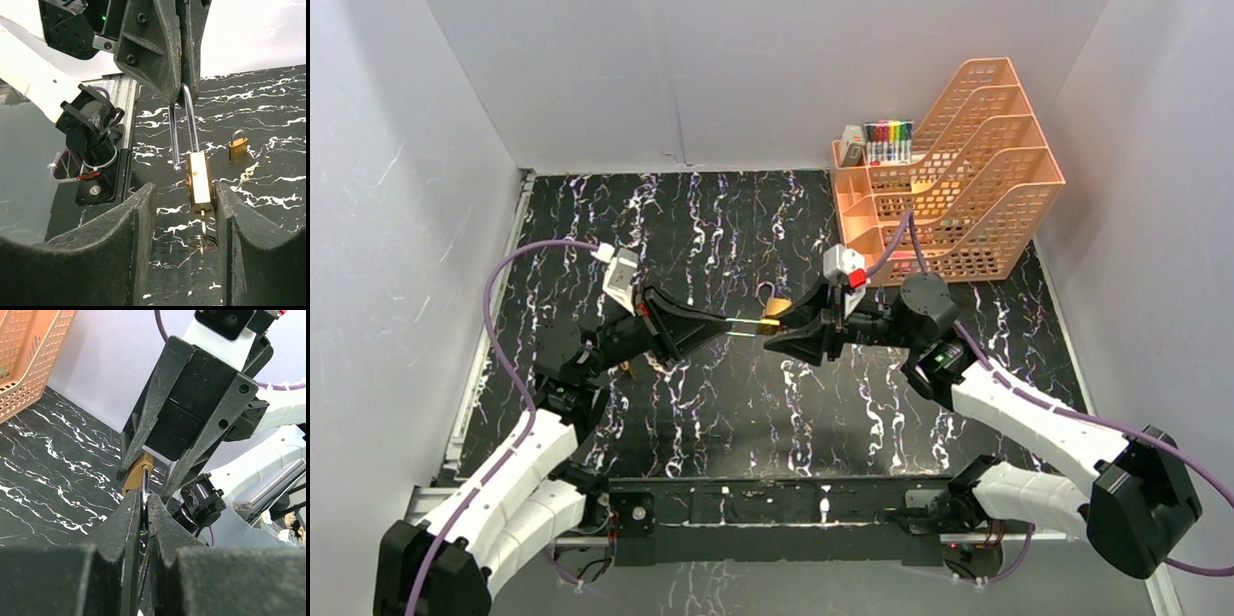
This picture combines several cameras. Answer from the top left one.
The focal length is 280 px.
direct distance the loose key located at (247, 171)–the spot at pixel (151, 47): 13.4 in
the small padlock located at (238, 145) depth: 18.7 in
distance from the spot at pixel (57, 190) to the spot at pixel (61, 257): 20.3 in
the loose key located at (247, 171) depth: 18.3 in
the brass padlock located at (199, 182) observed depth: 5.0 in
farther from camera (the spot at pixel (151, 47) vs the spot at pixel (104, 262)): The spot at pixel (151, 47)
